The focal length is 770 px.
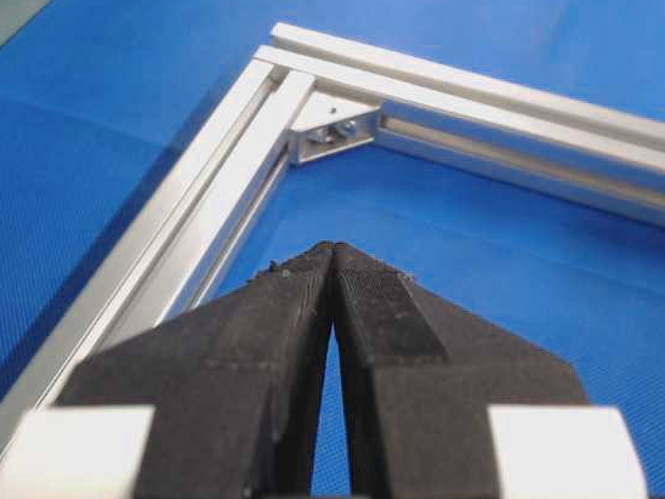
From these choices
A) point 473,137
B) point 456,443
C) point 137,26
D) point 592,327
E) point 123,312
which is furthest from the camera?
point 137,26

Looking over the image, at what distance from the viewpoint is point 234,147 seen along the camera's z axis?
1.000 ft

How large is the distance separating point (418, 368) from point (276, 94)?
251 millimetres

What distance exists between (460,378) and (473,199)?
0.246 m

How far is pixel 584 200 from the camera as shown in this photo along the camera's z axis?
1.027ft

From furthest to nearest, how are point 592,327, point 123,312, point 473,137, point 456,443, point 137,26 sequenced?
point 137,26 → point 473,137 → point 592,327 → point 123,312 → point 456,443

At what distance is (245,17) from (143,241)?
0.585 feet

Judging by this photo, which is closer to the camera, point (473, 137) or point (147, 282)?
point (147, 282)

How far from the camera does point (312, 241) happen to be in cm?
29.7

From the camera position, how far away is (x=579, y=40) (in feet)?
1.296

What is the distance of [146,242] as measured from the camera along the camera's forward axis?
0.852ft

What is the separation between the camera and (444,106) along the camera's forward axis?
0.306 metres

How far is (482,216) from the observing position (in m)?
0.311

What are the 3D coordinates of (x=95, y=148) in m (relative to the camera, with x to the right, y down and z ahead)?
(-0.101, -0.043, 0.326)

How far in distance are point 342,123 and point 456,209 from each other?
0.058 metres

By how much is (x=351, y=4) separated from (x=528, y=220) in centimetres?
16.6

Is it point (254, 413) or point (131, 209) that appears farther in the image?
point (131, 209)

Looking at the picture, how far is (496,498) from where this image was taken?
0.210 ft

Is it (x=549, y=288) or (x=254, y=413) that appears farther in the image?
(x=549, y=288)

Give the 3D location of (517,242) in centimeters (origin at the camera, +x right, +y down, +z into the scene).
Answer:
(7.2, -0.3, 30.3)

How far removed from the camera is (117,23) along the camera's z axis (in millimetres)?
385

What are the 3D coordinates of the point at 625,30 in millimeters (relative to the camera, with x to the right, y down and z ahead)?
(153, -114, 403)

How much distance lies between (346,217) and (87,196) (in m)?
0.104
